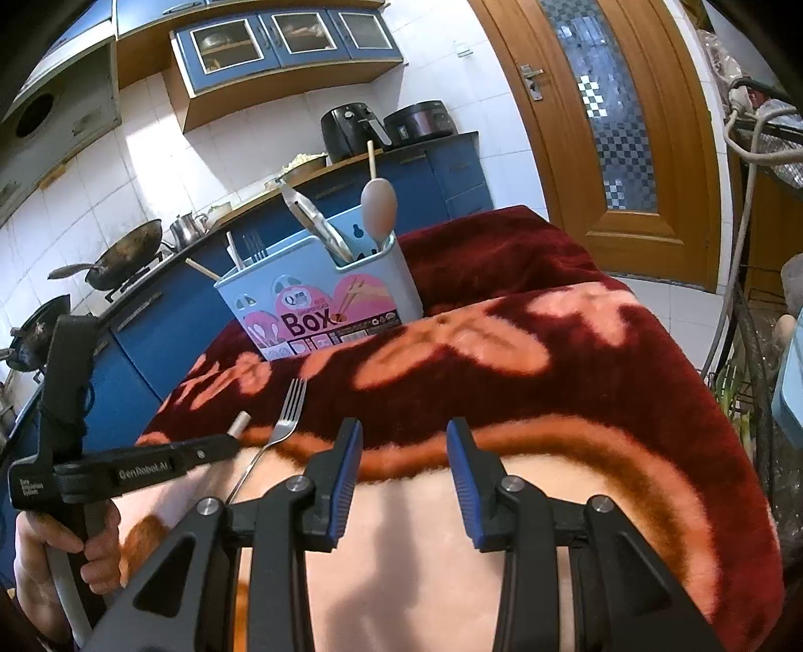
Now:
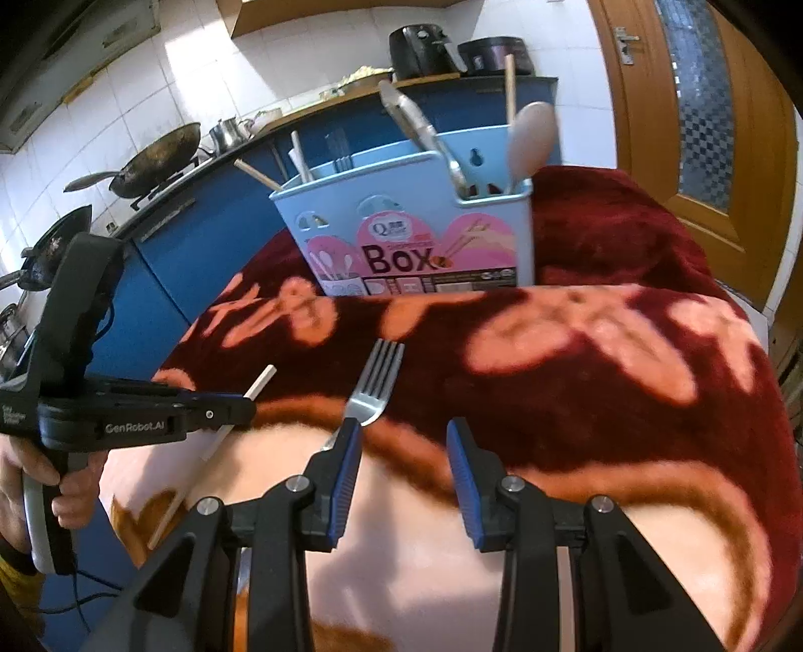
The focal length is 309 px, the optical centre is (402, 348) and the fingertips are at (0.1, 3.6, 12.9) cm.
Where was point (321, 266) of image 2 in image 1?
[257, 336]
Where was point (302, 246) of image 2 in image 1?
[242, 322]
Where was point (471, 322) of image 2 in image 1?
[360, 358]
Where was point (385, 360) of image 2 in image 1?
[295, 394]
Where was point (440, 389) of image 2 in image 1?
[332, 407]
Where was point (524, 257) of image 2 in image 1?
[402, 300]
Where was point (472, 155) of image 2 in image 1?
[354, 230]
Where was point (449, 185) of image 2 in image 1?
[329, 258]
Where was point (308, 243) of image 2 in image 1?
[245, 320]
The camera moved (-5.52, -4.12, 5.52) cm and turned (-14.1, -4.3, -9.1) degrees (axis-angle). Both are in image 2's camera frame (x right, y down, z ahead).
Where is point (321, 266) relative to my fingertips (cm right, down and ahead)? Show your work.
Same point in image 1: (257, 336)
Lens distortion: too large to triangulate
Depth by eye: about 24.8 cm
Right of the camera: about -6.8 cm
Down from the camera: about -6.9 cm
From the fingertips = (right, down, depth) - fingertips = (-6.8, -6.9, 24.8) - (0.1, 3.6, 12.9) = (-6.9, -10.5, 11.9) cm
Would closing now pinch that exact spot? no
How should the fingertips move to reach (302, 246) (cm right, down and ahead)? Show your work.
Same point in image 1: (242, 322)
Lens distortion: too large to triangulate
Depth by eye: about 24.0 cm
Right of the camera: about -8.4 cm
Down from the camera: about -8.6 cm
From the fingertips = (right, down, depth) - fingertips = (-8.4, -8.6, 24.0) - (0.1, 3.6, 12.9) = (-8.5, -12.2, 11.1) cm
Would closing now pinch that exact spot? no
